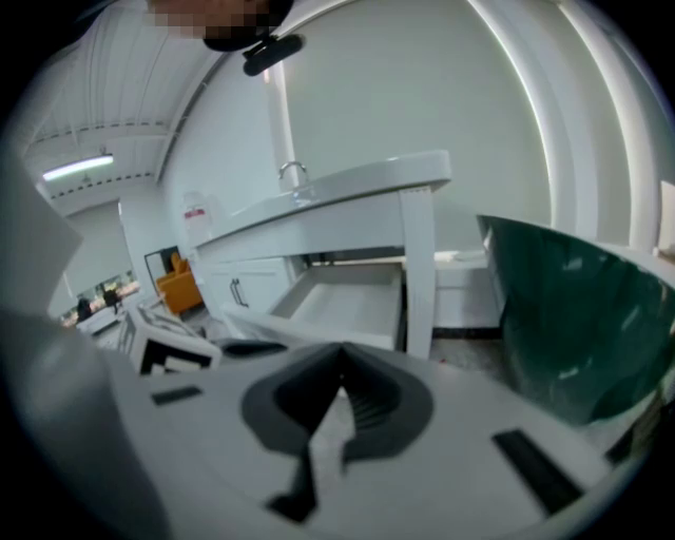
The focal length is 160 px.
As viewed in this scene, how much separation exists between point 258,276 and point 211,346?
394 mm

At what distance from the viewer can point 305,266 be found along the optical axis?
0.454 meters

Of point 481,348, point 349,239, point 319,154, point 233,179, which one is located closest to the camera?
point 349,239

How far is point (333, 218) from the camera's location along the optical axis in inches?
11.61

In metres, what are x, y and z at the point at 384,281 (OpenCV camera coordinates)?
(0.100, 0.038, 0.368)

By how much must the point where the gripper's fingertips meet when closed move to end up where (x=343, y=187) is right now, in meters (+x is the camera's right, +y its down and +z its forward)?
(0.009, -0.187, 0.151)

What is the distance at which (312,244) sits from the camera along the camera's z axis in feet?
1.099

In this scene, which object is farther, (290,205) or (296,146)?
(296,146)

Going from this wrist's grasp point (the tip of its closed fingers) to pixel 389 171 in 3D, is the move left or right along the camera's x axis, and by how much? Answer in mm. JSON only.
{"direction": "right", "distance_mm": 81}

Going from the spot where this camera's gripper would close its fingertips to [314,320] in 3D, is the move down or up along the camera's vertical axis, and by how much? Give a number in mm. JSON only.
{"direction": "down", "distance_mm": 69}

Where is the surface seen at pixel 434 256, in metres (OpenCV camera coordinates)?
(0.152, -0.014, 0.242)

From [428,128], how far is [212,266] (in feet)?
4.029

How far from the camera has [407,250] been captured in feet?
0.848

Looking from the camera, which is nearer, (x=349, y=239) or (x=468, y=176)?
(x=349, y=239)

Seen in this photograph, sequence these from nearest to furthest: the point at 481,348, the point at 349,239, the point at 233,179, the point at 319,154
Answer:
the point at 349,239 < the point at 481,348 < the point at 319,154 < the point at 233,179

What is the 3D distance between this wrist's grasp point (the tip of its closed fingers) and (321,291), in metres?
0.314

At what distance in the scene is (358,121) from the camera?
2.353 ft

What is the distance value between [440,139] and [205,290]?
2.131m

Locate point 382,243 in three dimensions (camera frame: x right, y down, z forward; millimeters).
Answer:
(71, -39, 274)

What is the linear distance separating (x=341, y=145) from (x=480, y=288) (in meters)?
1.064

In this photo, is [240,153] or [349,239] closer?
[349,239]

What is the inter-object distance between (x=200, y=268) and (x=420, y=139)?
186.8cm

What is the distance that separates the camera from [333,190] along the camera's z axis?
266mm

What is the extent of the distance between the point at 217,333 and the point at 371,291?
155.7cm

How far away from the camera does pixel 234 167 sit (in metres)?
0.995

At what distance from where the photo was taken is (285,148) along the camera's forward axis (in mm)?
881

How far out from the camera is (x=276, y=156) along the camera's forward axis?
0.829m
